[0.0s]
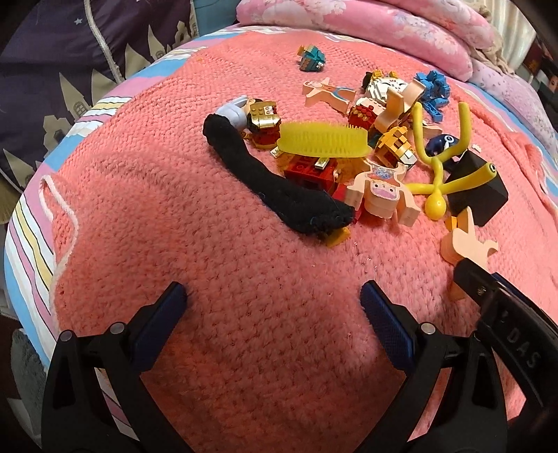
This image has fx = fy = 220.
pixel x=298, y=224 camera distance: 12.3 centimetres.
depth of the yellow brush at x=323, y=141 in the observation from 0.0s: 14.7 centimetres.
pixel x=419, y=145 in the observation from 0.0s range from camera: 16.5 centimetres.
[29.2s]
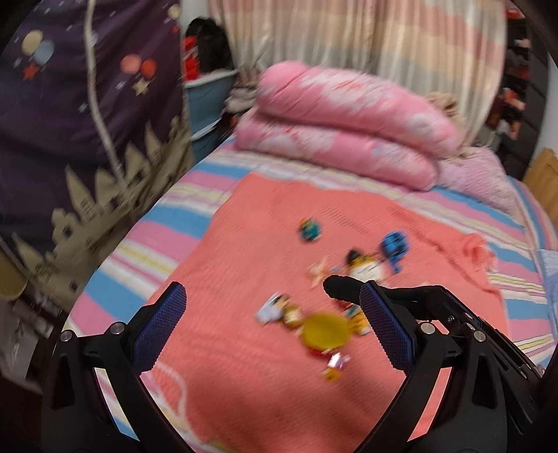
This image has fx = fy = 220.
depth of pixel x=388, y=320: 7.7 centimetres.
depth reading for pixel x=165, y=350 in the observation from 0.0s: 8.7 centimetres.
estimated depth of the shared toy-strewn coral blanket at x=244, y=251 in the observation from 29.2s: 41.6 centimetres.
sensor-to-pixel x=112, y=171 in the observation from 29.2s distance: 69.8 centimetres.
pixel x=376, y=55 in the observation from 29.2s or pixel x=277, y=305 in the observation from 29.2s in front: Pixel x=277, y=305 in the observation from 29.2s.
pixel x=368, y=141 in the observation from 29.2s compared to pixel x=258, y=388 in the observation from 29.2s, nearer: Pixel x=258, y=388 in the observation from 29.2s.
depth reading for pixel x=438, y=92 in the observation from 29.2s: 59.8 centimetres.
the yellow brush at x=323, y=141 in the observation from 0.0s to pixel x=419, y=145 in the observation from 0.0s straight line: 10.6 centimetres.
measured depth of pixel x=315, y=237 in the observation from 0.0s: 12.9 centimetres.
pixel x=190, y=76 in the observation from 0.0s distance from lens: 23.5 centimetres.
